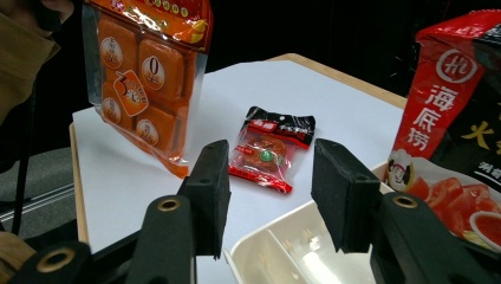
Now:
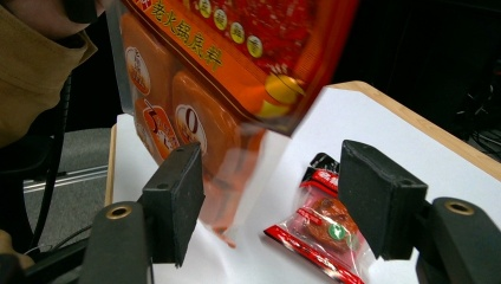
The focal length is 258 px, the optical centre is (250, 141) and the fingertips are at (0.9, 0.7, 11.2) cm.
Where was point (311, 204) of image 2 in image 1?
[247, 142]
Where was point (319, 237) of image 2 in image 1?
[254, 162]
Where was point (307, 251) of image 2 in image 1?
[246, 174]
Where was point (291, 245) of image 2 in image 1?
[233, 173]
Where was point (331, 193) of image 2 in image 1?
[263, 133]
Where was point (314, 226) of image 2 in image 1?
[250, 156]
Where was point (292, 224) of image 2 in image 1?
[233, 159]
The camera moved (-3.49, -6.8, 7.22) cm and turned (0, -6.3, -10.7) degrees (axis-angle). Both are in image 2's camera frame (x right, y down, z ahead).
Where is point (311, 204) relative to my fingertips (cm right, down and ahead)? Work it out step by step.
In image 1: (247, 142)
Lens distortion: small
With the camera's turn undone = (247, 142) rotated by (0, 6.3, 10.7) degrees = (275, 144)
Disparity in y = 144 - 204 = -60 px
Pixels from centre = 144 - 141 = 3 px
Depth = (focal length * move down - pixels from centre * move ahead) / disparity = (258 * (-6.8) - 3 * 7.22) / (-60) = (-1754.4 - 21.66) / (-60) = -1776.06 / (-60) = 29.6 cm
Right of the camera = (x - centre x) * depth / focal length = (311 - 250) * 29.6 / 258 = 7.0 cm
Down from the camera = (y - centre y) * depth / focal length = (204 - 141) * 29.6 / 258 = 7.2 cm
From the fingertips = (right, down, depth) - fingertips = (7.0, 7.2, 29.6) - (0.9, 0.7, 11.2) = (6.1, 6.5, 18.4) cm
Between the fingers? no
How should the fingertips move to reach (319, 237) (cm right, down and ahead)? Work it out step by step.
In image 1: (254, 162)
Lens distortion: small
With the camera's turn undone = (254, 162) rotated by (0, 6.3, 10.7) degrees = (278, 165)
Disparity in y = 165 - 237 = -72 px
Pixels from centre = 165 - 141 = 24 px
Depth = (focal length * move down - pixels from centre * move ahead) / disparity = (258 * (-6.8) - 24 * 7.22) / (-72) = (-1754.4 - 173.28) / (-72) = -1927.68 / (-72) = 26.8 cm
Right of the camera = (x - centre x) * depth / focal length = (319 - 250) * 26.8 / 258 = 7.2 cm
Down from the camera = (y - centre y) * depth / focal length = (237 - 141) * 26.8 / 258 = 10.0 cm
From the fingertips = (right, down, depth) - fingertips = (7.2, 10.0, 26.8) - (0.9, 0.7, 11.2) = (6.3, 9.3, 15.6) cm
Between the fingers? no
